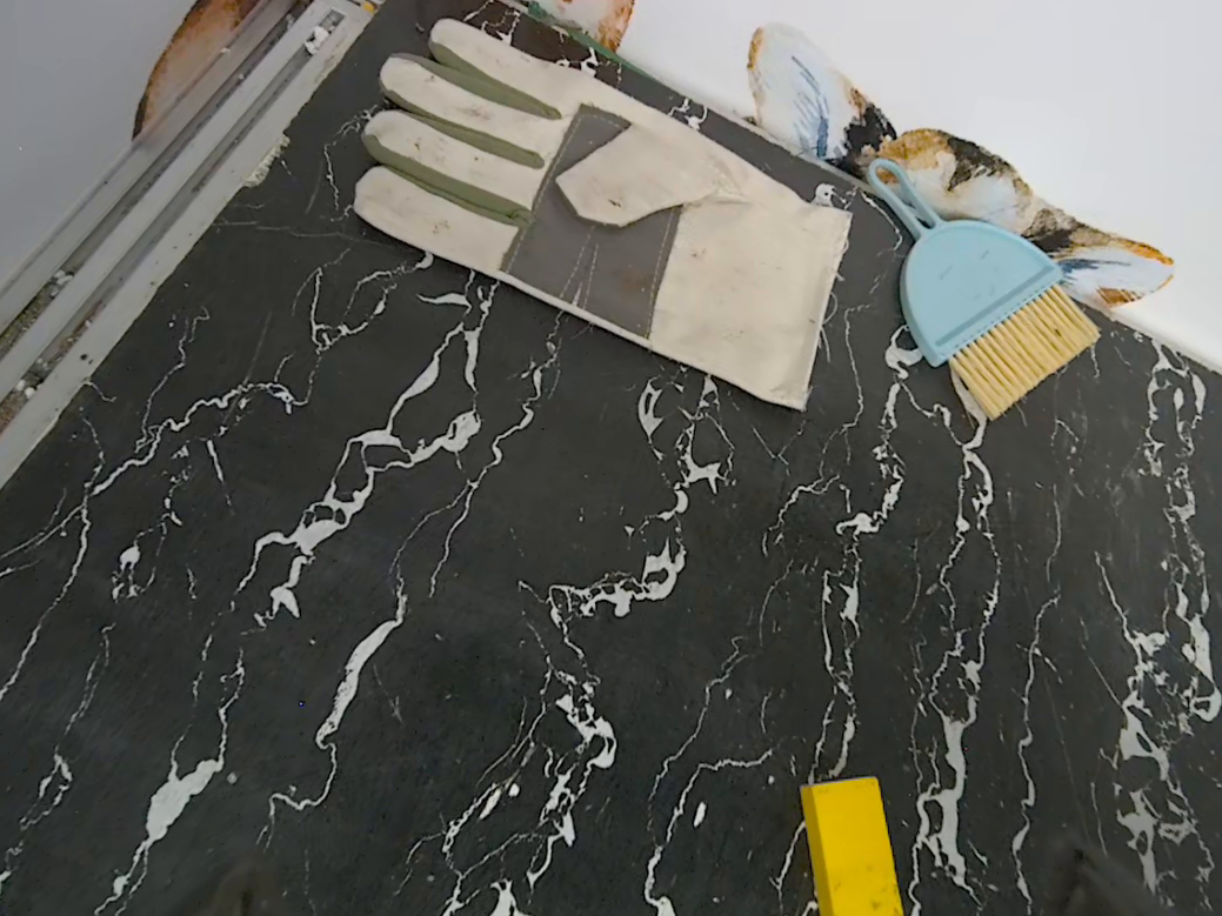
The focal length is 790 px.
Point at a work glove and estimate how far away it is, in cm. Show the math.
Pixel: (534, 176)
Edge pixels: (385, 110), (826, 302)
Size in the image = √((826 − 385)² + (302 − 110)²) = 481 px
Physical size ≈ 24.3 cm
Depth = focal length × physical size / size in the image = 790 × 24.3 / 481 = 39.9 cm
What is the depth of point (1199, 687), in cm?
40.0
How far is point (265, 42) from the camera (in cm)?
43.4
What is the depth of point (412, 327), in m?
0.365
